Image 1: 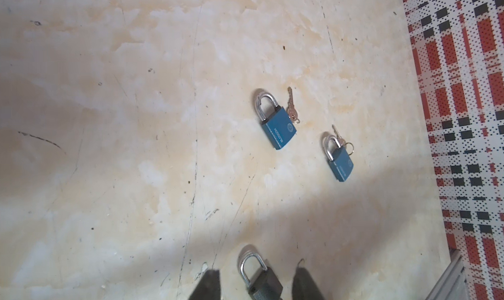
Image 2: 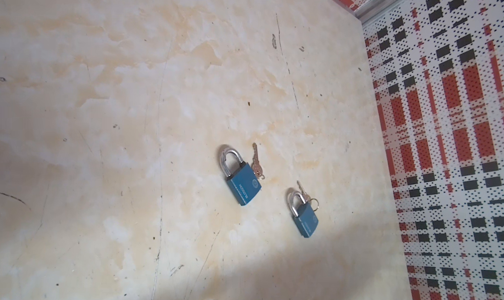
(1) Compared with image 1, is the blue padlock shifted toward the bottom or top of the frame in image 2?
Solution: Bottom.
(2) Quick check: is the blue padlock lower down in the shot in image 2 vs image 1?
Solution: Yes.
